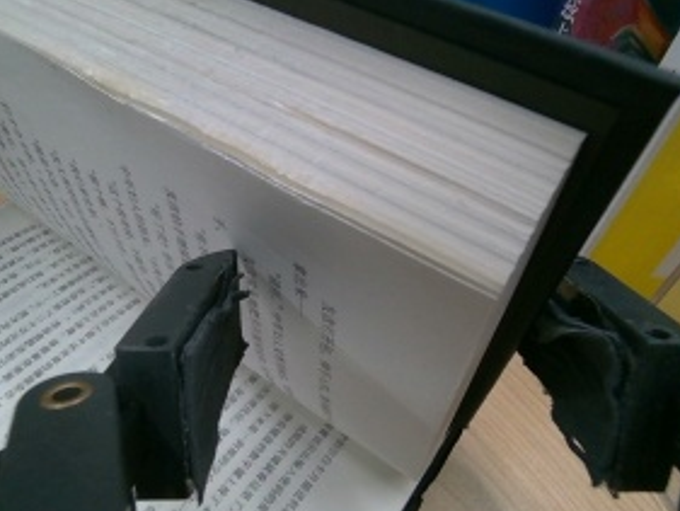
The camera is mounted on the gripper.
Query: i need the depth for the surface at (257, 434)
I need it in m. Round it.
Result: 0.19 metres
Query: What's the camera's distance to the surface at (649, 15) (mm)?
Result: 175 millimetres
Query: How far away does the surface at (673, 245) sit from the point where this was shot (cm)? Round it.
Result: 20 centimetres
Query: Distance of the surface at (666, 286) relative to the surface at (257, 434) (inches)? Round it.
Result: 6 inches
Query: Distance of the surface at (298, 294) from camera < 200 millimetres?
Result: yes
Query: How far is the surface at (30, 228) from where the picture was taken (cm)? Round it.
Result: 25 centimetres
